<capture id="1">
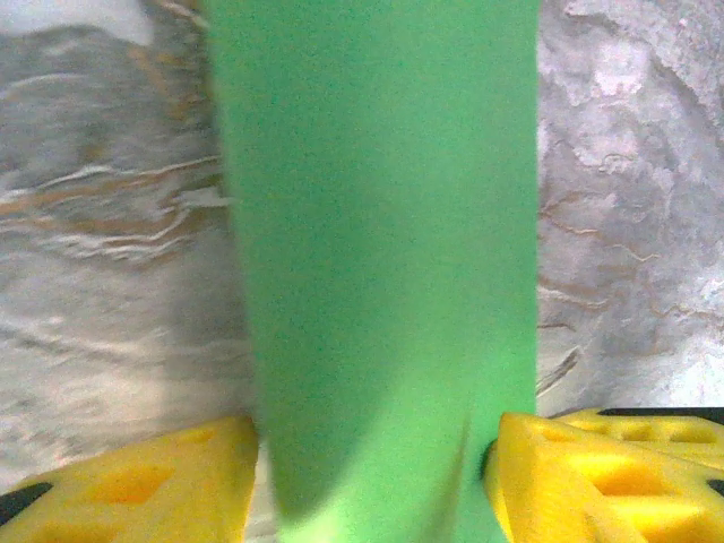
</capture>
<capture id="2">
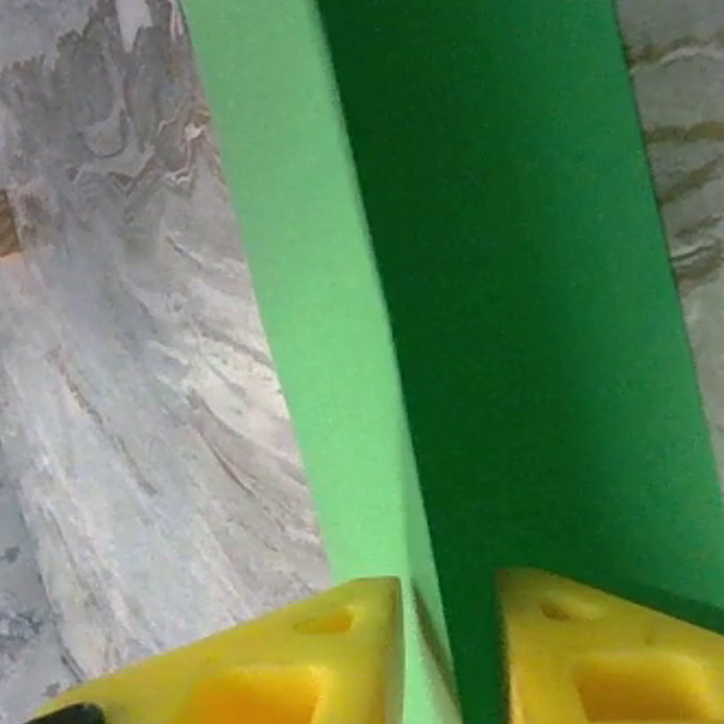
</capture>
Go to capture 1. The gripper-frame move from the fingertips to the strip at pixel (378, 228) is zero centimetres right, four centimetres up and two centimetres forward.
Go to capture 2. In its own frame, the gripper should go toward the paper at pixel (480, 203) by zero centimetres right and four centimetres up.
